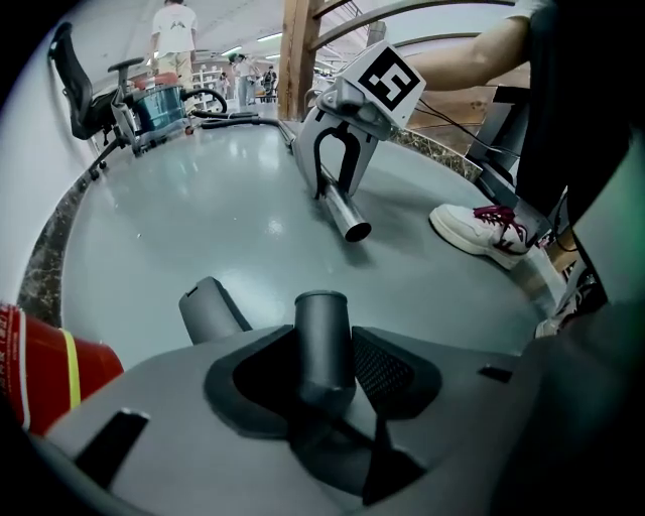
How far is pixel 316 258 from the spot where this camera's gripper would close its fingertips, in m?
0.094

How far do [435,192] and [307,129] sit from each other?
441mm

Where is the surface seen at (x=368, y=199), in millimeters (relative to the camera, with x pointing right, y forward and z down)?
(93, 290, -114)

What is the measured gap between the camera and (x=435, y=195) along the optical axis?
377 mm

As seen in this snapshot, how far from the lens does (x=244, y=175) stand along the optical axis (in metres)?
0.293

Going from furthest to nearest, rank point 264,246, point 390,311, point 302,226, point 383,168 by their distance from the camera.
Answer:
point 383,168, point 302,226, point 264,246, point 390,311

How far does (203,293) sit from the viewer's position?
0.380 ft

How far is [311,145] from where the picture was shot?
0.532ft

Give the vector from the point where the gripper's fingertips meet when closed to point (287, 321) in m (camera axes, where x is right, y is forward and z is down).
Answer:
(-0.042, 0.029, 0.012)

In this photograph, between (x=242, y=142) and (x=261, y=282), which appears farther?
(x=242, y=142)

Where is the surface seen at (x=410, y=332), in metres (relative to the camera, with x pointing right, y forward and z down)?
(0.098, 0.145, 0.086)

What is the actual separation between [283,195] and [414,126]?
91.1cm

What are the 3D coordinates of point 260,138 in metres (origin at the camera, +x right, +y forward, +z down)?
(-0.242, 0.483, -0.458)

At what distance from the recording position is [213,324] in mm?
104

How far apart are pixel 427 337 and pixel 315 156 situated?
0.847 ft

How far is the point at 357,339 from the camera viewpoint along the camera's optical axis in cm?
8.6

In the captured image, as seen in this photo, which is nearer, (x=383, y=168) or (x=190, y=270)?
(x=190, y=270)

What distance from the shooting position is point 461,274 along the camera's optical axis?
207mm

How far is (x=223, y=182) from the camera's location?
26.9 centimetres

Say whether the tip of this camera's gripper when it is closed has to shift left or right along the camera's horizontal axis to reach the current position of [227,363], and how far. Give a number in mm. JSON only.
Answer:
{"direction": "left", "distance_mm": 44}

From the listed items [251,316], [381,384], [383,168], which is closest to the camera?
[381,384]

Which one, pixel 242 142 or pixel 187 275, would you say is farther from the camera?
pixel 242 142

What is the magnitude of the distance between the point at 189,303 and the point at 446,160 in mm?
1143

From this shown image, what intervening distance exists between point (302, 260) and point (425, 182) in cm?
50.3

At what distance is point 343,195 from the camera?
18.7 cm

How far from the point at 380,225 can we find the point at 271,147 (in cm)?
43.3

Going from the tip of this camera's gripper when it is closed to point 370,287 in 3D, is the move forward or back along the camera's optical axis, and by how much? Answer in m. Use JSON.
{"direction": "forward", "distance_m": 0.063}
